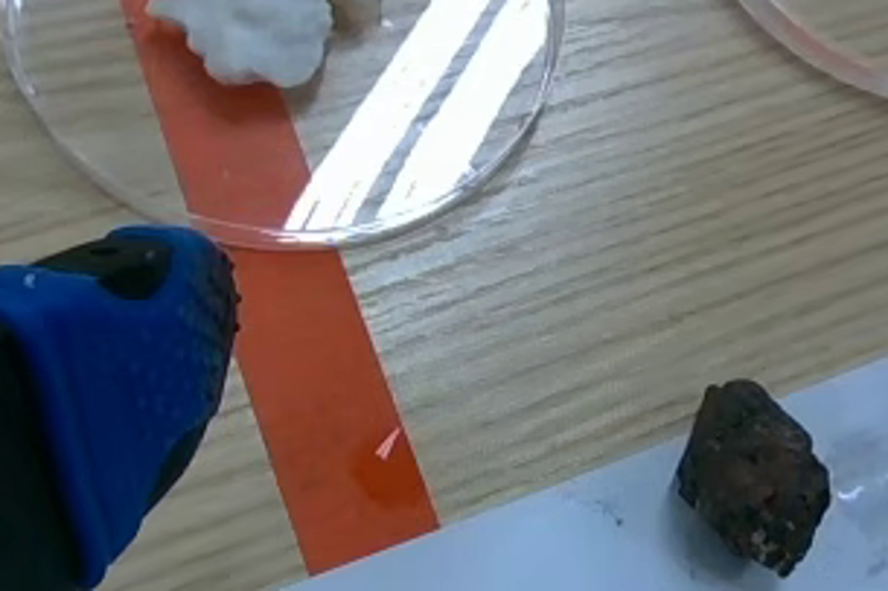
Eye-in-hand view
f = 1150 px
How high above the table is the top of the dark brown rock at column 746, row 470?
18 millimetres
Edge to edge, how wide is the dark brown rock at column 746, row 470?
24 millimetres
